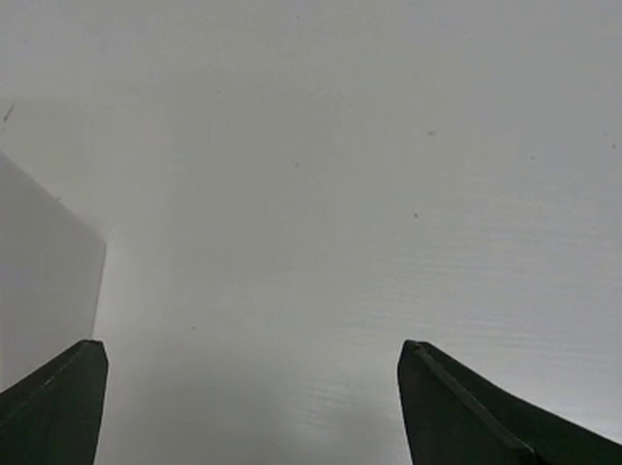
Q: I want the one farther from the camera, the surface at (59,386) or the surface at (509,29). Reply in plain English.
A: Of the surface at (59,386) and the surface at (509,29), the one farther from the camera is the surface at (509,29).
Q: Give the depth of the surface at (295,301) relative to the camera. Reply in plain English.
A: The camera's distance to the surface at (295,301) comes out to 358 millimetres.
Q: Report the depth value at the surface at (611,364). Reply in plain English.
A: The estimated depth of the surface at (611,364) from the camera is 338 millimetres.
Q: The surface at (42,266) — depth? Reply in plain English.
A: The scene depth at the surface at (42,266) is 293 millimetres.
